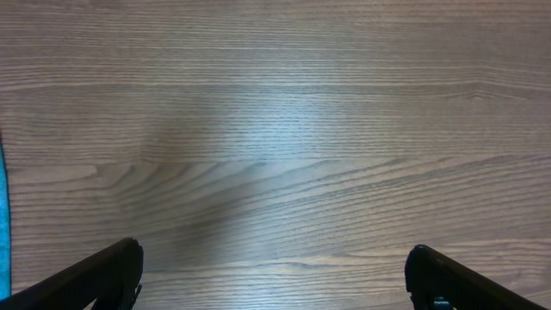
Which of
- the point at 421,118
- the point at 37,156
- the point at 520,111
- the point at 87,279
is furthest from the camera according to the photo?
the point at 520,111

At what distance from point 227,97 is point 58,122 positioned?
185 millimetres

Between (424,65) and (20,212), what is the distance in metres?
0.512

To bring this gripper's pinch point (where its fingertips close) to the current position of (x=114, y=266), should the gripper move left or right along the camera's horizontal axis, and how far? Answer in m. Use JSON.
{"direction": "left", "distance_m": 0.046}

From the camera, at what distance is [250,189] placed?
33.7cm

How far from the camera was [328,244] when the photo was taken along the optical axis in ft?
1.161

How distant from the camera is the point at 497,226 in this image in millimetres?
395

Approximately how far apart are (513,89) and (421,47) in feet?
0.510

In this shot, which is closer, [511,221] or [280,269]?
[280,269]

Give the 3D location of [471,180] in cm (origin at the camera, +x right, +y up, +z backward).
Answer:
(27.1, -3.4, -38.7)

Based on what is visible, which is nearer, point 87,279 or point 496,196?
point 87,279

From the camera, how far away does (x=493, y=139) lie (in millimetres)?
392

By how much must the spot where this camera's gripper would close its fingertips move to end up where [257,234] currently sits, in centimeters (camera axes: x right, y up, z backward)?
(-2.2, -6.2, -24.4)

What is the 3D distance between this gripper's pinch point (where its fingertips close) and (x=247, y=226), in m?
0.249

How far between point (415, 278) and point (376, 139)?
291mm

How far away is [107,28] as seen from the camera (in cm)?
30.8

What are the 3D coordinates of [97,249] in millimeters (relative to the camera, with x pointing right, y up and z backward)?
(-200, -104, -309)

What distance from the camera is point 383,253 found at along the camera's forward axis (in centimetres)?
36.7

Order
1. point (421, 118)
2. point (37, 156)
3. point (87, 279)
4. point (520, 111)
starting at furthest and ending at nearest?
point (520, 111), point (421, 118), point (37, 156), point (87, 279)

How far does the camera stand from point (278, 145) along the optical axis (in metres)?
0.341

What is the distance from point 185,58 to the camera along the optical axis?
1.056 feet

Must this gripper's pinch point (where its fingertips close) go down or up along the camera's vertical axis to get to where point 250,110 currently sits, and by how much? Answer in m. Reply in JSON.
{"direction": "up", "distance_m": 0.088}

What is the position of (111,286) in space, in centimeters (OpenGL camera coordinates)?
(-4.7, -3.7, -7.9)

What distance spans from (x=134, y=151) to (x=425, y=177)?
0.368 metres

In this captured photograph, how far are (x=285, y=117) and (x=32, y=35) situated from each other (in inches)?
11.31

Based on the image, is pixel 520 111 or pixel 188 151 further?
pixel 520 111

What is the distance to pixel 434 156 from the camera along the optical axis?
37.7 cm
